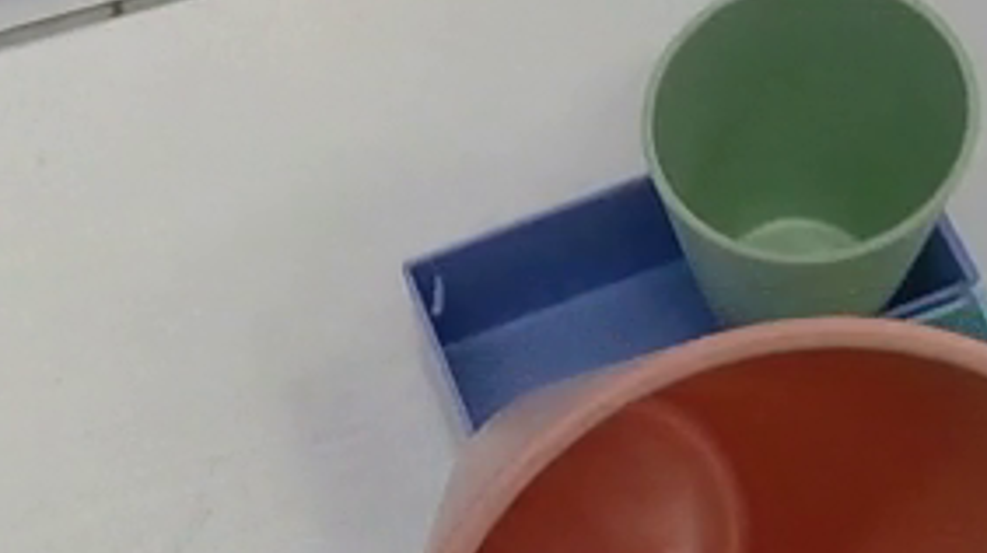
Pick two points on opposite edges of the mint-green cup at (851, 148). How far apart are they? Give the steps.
Actual size ≈ 8.6 cm
Opposite edges: (649, 148), (971, 148)
Size in the image = 971 - 649 = 322 px
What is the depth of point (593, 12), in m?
0.548
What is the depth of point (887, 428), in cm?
16.3
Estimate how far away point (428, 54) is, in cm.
54.6
